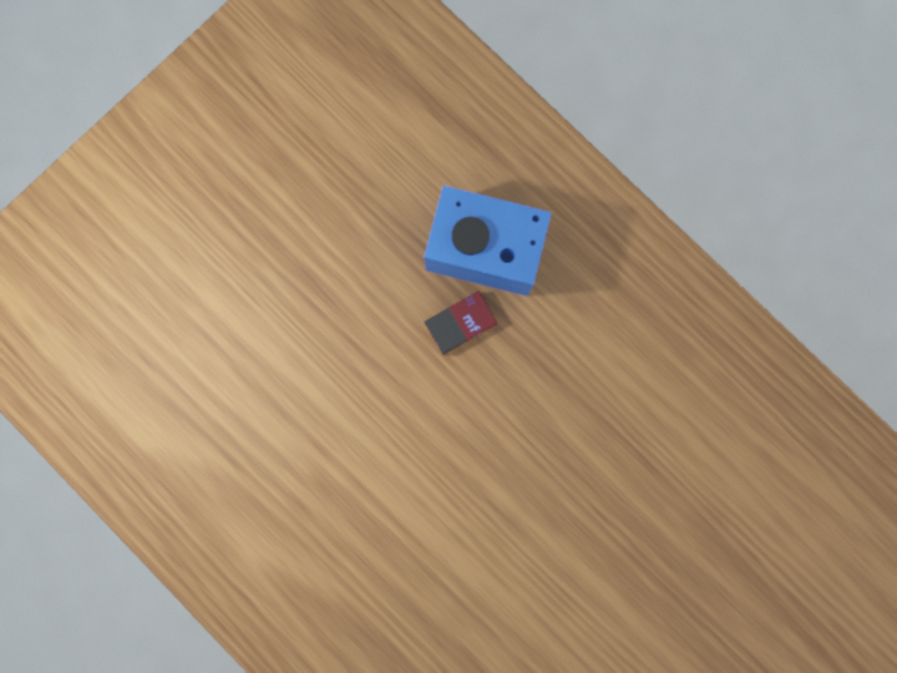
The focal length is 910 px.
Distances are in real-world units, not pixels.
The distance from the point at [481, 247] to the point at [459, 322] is 9cm.
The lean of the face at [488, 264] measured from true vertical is 89°.
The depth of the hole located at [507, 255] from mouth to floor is 2cm.
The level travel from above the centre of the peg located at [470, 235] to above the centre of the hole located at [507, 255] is 4cm.
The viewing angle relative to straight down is 7°.
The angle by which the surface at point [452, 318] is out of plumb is 90°.
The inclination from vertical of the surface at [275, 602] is 90°.
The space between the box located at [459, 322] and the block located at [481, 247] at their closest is 1cm.
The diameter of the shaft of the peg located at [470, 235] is 4cm.
